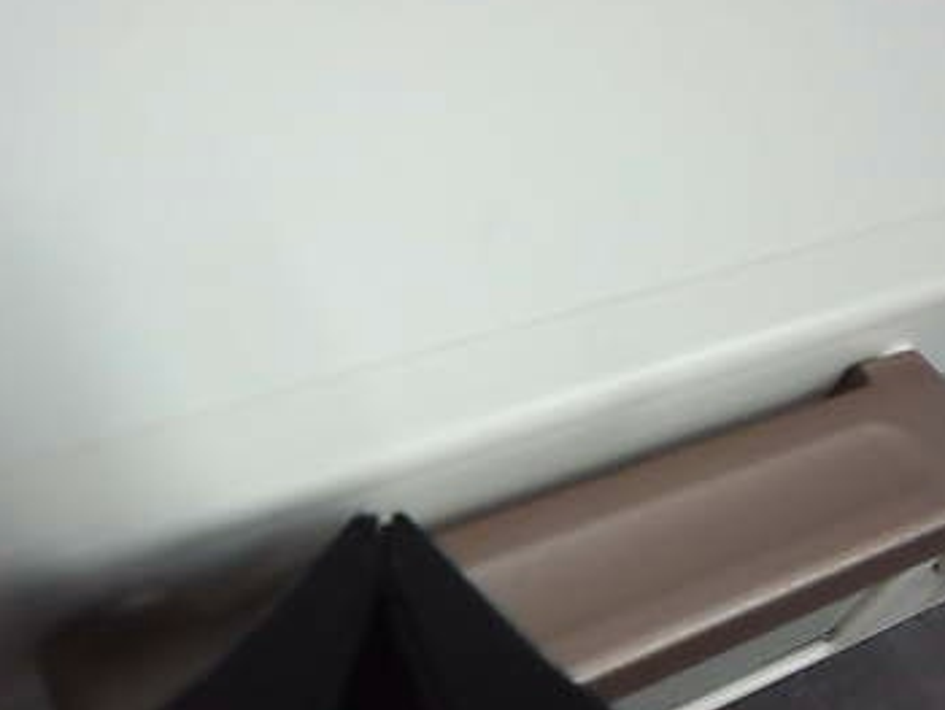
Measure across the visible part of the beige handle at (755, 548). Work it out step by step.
True size ≈ 2.5 cm
Edge pixels: (712, 439), (784, 620)
Apparent size = √((784 - 712)² + (620 - 439)²) = 195 px
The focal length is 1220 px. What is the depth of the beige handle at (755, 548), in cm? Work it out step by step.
Depth = focal length × true size / apparent size = 1220 × 2.5 / 195 = 15.6 cm
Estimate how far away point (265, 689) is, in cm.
9.2
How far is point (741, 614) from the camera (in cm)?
14.9
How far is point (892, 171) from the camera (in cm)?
19.3
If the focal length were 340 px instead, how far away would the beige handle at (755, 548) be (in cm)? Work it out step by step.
Depth = focal length × true size / apparent size = 340 × 2.5 / 195 = 4.4 cm
